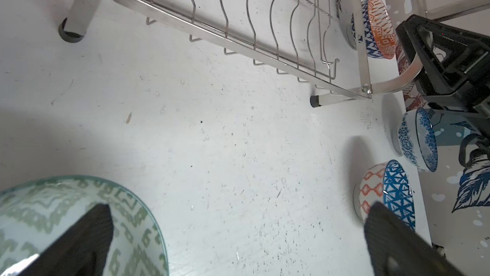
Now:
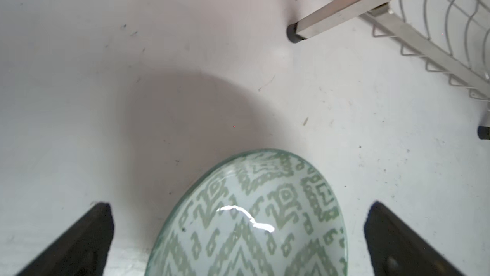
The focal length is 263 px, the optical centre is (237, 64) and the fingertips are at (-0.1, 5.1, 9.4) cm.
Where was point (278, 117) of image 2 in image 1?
[88, 126]
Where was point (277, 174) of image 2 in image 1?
[75, 197]
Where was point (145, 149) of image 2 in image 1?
out of view
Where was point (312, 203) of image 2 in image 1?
[122, 212]
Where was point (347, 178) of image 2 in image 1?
[193, 157]
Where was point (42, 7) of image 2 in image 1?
out of view
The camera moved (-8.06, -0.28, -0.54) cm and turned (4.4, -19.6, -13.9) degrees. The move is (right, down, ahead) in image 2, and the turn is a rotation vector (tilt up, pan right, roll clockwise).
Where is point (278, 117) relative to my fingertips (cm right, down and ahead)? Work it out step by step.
Match in image 1: (88, 126)
Lens distortion: small
Without the rotation = (88, 126) rotated by (-4.4, 19.6, 13.9) degrees = (178, 115)
Disparity in x = 178 − 278 = -100 px
Pixels from centre = 178 − 237 = -59 px
Depth = (focal length × move right − pixels from centre × move ahead) / disparity = (263 × (-8.06) − (-59) × (-0.54)) / (-100) = (-2119.78 − 31.86) / (-100) = -2151.64 / (-100) = 21.5 cm
Right of the camera ≈ 3.3 cm
Down from the camera ≈ 4.1 cm
Offset = (right, down, depth) − fingertips = (3.3, 4.1, 21.5) − (-0.1, 5.1, 9.4) = (3.4, -1.0, 12.1) cm
Between the fingers? no
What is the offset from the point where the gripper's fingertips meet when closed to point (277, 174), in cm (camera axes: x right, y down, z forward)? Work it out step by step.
Match in image 1: (75, 197)
Lens distortion: small
Without the rotation = (75, 197) rotated by (-4.4, 19.6, 13.9) degrees = (152, 173)
Disparity in x = 152 − 277 = -125 px
Pixels from centre = 152 − 237 = -85 px
Depth = (focal length × move right − pixels from centre × move ahead) / disparity = (263 × (-8.06) − (-85) × (-0.54)) / (-125) = (-2119.78 − 45.9) / (-125) = -2165.68 / (-125) = 17.3 cm
Right of the camera ≈ 2.6 cm
Down from the camera ≈ 6.8 cm
Offset = (right, down, depth) − fingertips = (2.6, 6.8, 17.3) − (-0.1, 5.1, 9.4) = (2.7, 1.7, 7.9) cm
Between the fingers? no
